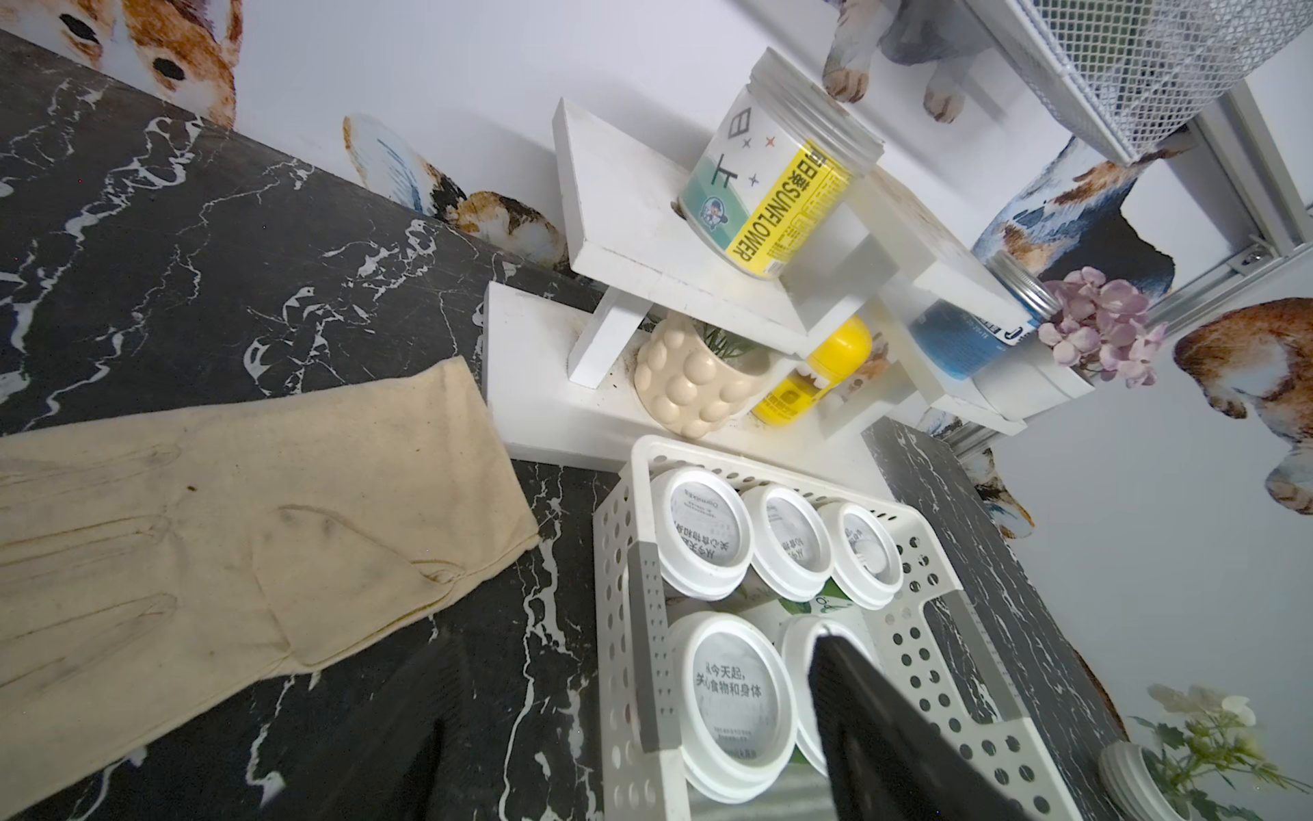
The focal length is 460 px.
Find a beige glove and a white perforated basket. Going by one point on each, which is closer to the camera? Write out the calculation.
Beige glove: at (213, 533), depth ≈ 19.3 cm
White perforated basket: at (632, 569), depth ≈ 23.4 cm
Depths: 19.3 < 23.4
Closer to the camera: beige glove
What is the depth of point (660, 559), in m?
0.25
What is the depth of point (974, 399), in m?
0.39
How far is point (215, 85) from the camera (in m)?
0.34
